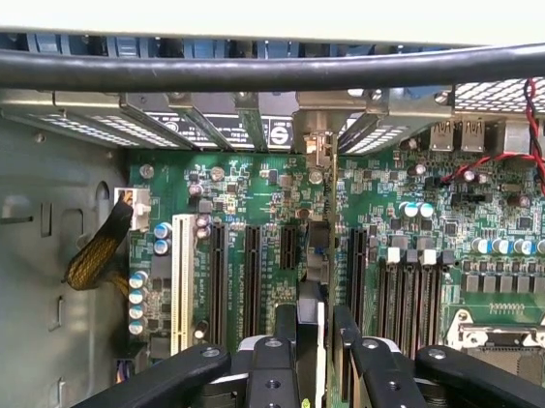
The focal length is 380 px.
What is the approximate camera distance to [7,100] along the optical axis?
118 millimetres

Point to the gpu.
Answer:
(314, 258)

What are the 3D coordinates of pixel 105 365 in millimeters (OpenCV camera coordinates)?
(-96, 94, 218)

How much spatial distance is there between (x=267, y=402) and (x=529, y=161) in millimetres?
208

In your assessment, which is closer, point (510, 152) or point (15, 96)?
point (15, 96)

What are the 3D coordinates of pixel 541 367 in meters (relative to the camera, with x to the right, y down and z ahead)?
(0.166, 0.101, 0.224)

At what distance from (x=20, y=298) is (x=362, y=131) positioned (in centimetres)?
14.7

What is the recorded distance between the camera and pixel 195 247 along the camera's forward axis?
22.4 cm

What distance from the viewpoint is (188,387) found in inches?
3.65

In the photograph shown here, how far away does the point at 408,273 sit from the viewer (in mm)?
221

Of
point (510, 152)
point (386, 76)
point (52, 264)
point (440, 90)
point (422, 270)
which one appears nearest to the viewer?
point (386, 76)

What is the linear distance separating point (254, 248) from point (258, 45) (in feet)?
0.457

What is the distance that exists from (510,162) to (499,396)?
0.586 ft

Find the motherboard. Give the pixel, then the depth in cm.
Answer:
(264, 189), 22.7 cm

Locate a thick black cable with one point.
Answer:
(285, 70)

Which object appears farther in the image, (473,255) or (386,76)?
(473,255)

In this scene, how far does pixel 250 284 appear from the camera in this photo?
0.736ft

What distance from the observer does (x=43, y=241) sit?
0.527 feet

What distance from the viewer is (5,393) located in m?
0.139

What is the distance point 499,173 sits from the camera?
22.5cm
